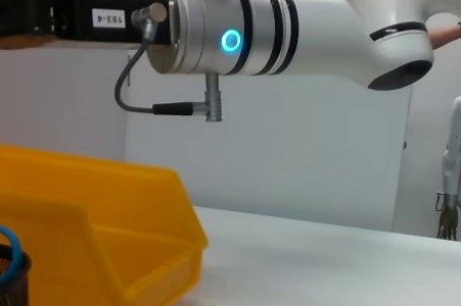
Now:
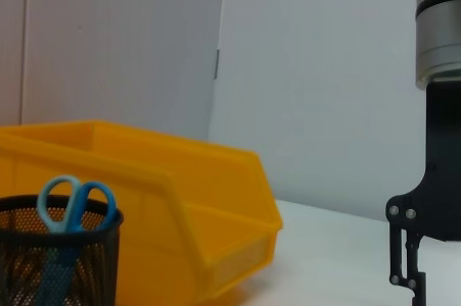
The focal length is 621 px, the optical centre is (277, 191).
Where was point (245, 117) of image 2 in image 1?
[163, 124]
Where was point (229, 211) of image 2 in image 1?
[150, 232]
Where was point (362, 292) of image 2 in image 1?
[293, 301]
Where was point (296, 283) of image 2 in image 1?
[226, 298]
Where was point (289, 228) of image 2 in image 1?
[216, 238]
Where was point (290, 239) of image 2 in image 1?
[218, 249]
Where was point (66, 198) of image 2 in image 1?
out of view
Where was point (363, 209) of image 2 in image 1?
[290, 209]
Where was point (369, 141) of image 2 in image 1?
[291, 141]
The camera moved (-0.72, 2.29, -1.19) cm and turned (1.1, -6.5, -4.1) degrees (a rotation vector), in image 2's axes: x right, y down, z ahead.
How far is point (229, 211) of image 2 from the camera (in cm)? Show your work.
Match in image 1: (150, 232)
Lens distortion: small
Corrected for the turn = (150, 232) rotated by (-1.1, 6.5, 4.1) degrees = (219, 237)
Shift in y = 237 - 211 = 26 px
Pixels from centre = 237 - 191 = 46 px
Depth = (focal length * move down - pixels from centre * move ahead) / shift = (621 * 2.29 - 46 * (-1.19)) / 26 = (1422.09 - (-54.74)) / 26 = 1476.83 / 26 = 56.8 cm
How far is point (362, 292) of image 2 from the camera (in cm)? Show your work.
Match in image 1: (293, 301)
Lens distortion: small
Corrected for the turn = (293, 301) rotated by (-1.1, 6.5, 4.1) degrees = (356, 318)
Shift in y = 318 - 292 = 26 px
Pixels from centre = 318 - 191 = 127 px
Depth = (focal length * move down - pixels from centre * move ahead) / shift = (621 * 2.29 - 127 * (-1.19)) / 26 = (1422.09 - (-151.13)) / 26 = 1573.22 / 26 = 60.5 cm
